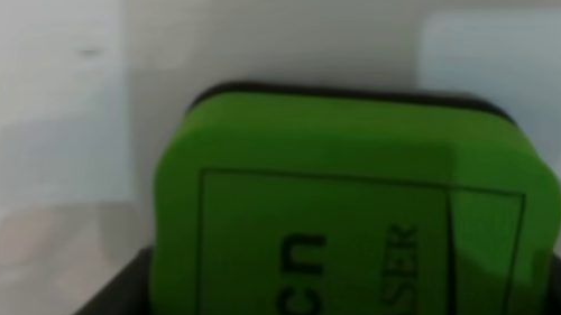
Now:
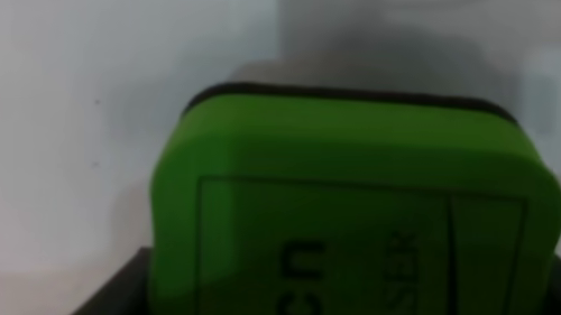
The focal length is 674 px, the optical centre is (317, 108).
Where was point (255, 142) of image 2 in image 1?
moved
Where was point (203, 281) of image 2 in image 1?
moved
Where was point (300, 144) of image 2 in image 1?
moved
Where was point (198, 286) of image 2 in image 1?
moved
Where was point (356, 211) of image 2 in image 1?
moved
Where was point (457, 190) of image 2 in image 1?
moved
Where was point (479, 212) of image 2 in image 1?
moved
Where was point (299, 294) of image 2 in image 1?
moved
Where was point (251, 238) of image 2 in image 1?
moved
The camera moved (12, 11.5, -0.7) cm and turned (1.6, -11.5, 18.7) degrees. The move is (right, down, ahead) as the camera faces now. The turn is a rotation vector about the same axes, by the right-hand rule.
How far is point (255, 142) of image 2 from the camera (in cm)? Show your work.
Same point in image 1: it moved, so can't triangulate
Depth ≈ 9.2 cm
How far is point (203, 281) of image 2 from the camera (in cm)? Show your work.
Same point in image 1: it moved, so can't triangulate
Depth ≈ 9.8 cm
